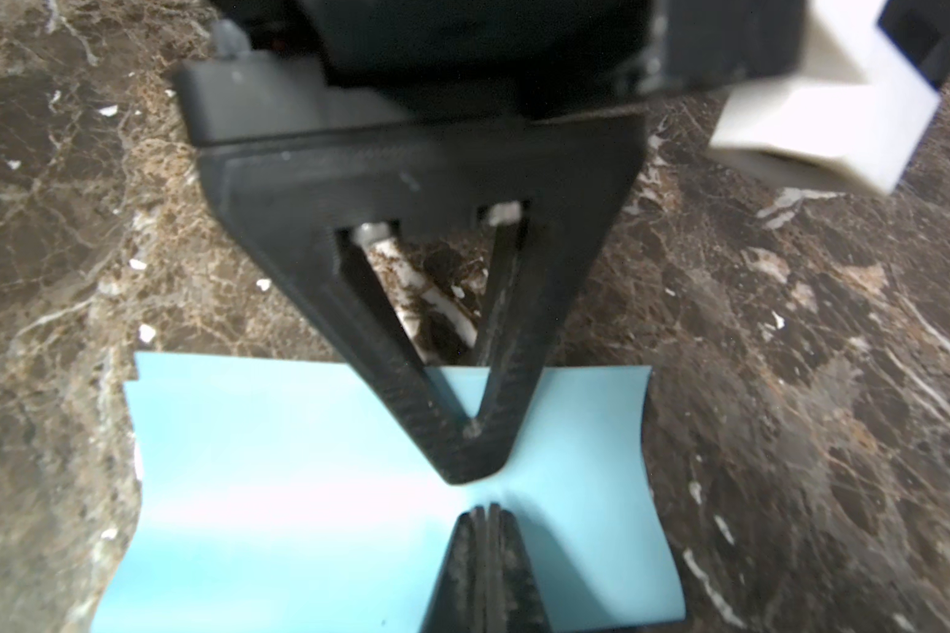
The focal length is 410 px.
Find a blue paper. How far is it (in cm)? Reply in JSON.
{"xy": [296, 522], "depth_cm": 10.1}
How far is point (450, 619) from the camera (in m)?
0.062
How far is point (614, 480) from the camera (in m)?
0.108
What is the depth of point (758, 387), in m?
0.125
